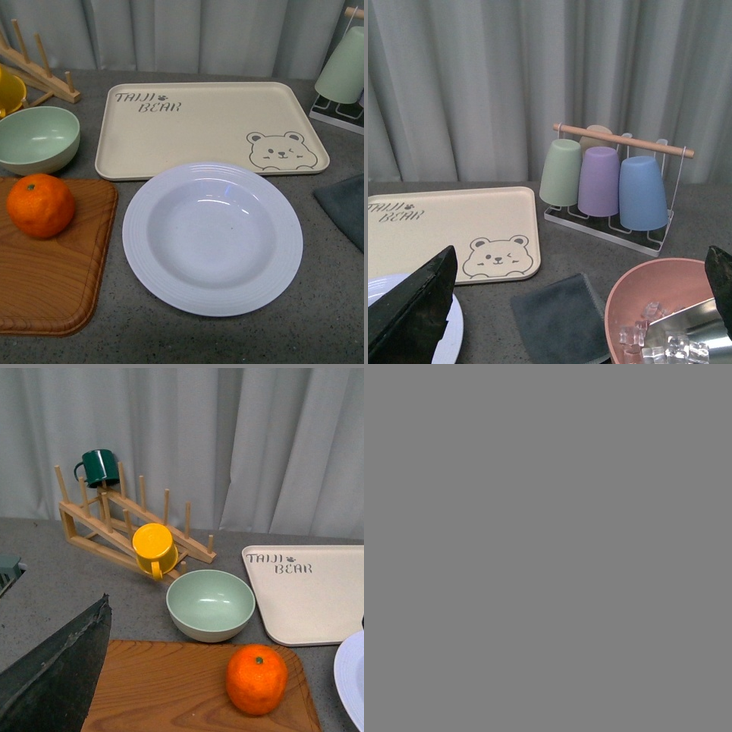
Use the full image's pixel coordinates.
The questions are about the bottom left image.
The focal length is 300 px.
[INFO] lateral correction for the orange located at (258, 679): Right
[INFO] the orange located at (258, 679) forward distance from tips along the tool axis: 137mm
